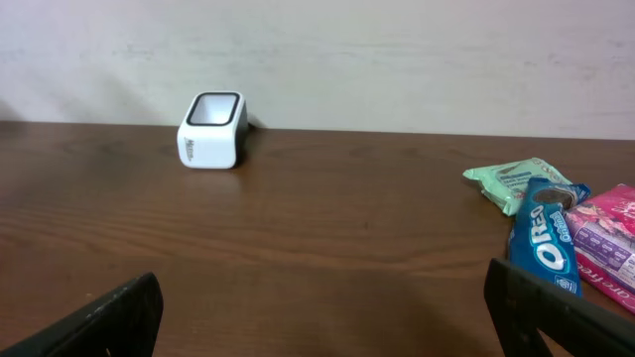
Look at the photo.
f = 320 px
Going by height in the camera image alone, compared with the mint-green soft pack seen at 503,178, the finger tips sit lower.
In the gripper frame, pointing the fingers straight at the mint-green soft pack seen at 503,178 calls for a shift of 238 mm to the right and 100 mm down.
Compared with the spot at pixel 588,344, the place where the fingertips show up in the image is higher.
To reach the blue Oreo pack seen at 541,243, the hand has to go right.
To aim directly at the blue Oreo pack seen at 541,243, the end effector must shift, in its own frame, down.
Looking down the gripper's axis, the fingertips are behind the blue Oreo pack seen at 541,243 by 179 mm.
